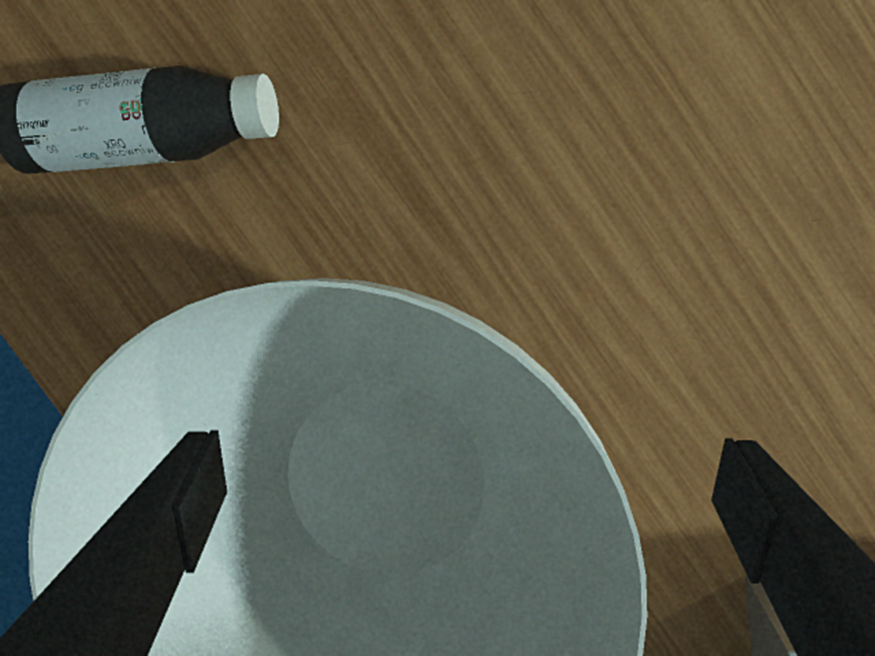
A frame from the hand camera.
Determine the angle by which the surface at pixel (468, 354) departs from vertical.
35°
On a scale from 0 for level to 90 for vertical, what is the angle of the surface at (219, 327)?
70°
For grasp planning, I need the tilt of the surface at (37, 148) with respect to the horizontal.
34°
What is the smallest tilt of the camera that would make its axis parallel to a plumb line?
12°
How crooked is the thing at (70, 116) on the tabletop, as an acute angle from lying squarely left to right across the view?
4°
